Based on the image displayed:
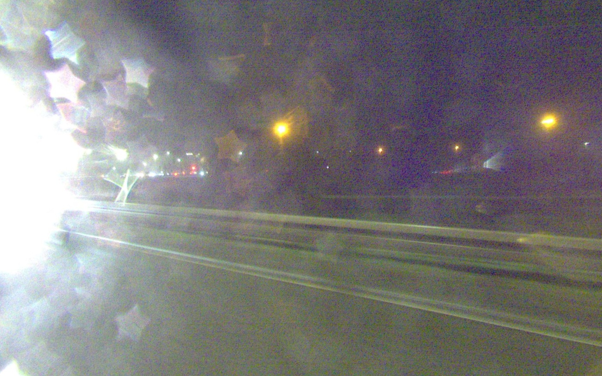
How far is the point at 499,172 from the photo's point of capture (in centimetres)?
899

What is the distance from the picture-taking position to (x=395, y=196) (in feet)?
29.4

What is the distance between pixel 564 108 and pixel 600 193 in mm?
1837

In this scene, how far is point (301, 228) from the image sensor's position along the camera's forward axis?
669cm

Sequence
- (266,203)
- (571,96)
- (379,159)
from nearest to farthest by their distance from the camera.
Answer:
(571,96) < (379,159) < (266,203)

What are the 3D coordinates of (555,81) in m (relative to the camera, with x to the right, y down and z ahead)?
(4.49, -1.85, 8.13)

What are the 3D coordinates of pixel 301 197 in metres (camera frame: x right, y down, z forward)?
(-0.01, 0.27, 13.19)

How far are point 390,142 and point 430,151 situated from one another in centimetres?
113

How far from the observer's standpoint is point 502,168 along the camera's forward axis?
9.17 m

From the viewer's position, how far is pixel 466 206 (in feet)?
29.6

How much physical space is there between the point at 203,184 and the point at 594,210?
933 centimetres

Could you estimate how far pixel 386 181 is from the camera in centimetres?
968

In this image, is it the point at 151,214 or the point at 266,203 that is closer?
the point at 151,214

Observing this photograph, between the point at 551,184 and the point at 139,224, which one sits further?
the point at 139,224

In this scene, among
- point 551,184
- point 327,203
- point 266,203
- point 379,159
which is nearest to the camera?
point 551,184

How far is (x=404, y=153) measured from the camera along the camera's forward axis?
32.8ft

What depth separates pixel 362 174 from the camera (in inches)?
425

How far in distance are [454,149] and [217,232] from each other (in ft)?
17.1

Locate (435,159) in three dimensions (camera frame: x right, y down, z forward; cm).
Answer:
(319, -66, 1082)

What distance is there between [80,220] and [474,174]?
10.4m

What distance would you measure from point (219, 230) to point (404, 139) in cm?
560

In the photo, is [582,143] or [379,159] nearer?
[582,143]

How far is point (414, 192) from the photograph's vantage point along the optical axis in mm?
9706
